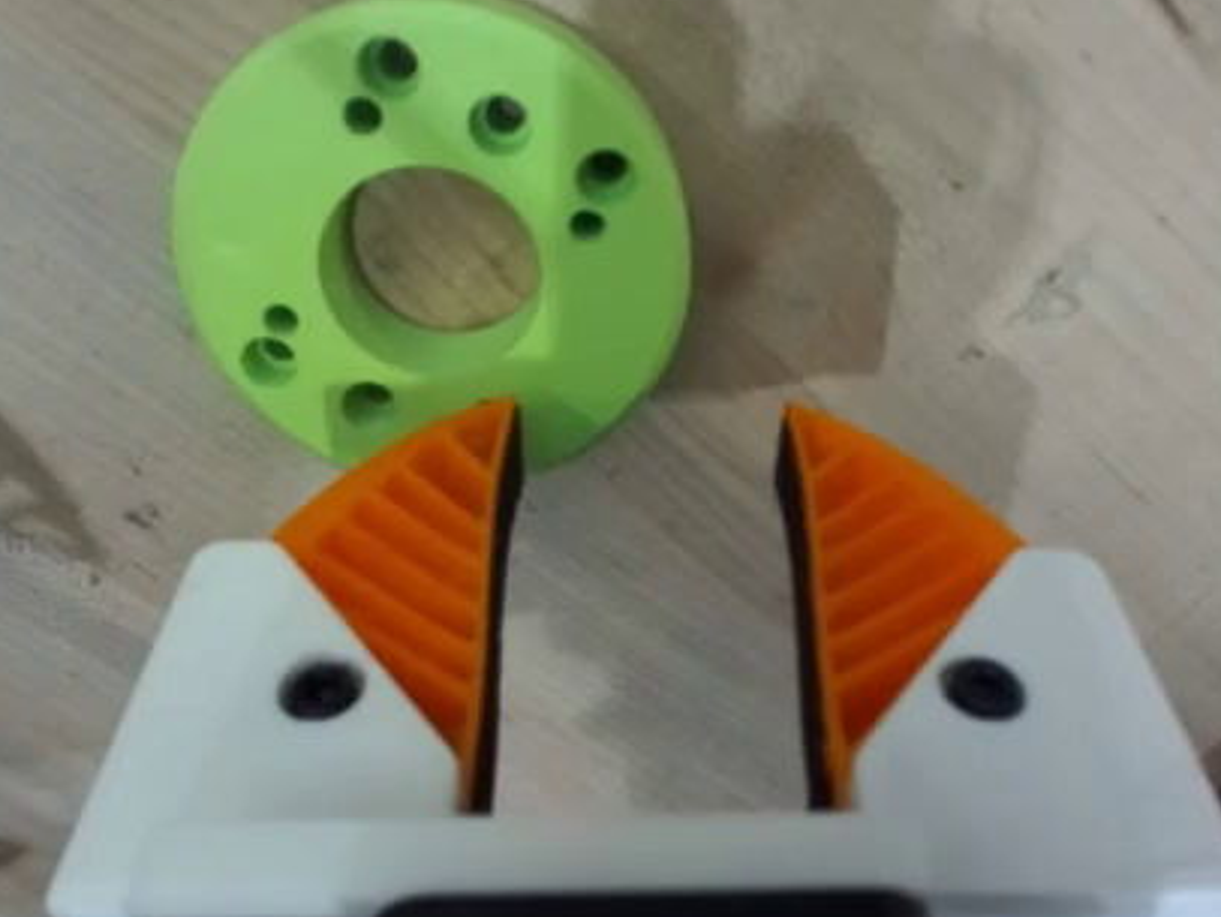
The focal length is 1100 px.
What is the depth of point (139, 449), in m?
0.227
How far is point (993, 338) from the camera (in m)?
0.215
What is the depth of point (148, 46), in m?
0.189
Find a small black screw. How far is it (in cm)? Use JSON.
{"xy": [981, 686], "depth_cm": 11.8}
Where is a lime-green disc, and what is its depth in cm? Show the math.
Pixel: (434, 76)
Edges: (175, 228), (687, 228)
Span in the image = 687 − 175 = 512 px
True span ≈ 8.6 cm
Distance from the camera = focal length × true span ÷ span in the image = 1100 × 8.6 ÷ 512 = 18.5 cm
